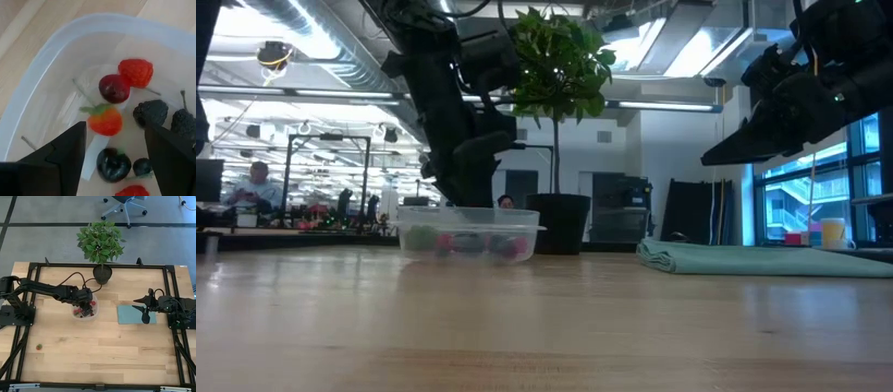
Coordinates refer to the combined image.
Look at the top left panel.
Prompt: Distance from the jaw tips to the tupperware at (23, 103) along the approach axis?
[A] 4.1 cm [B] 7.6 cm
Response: A

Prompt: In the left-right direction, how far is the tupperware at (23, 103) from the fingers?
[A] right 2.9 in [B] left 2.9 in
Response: B

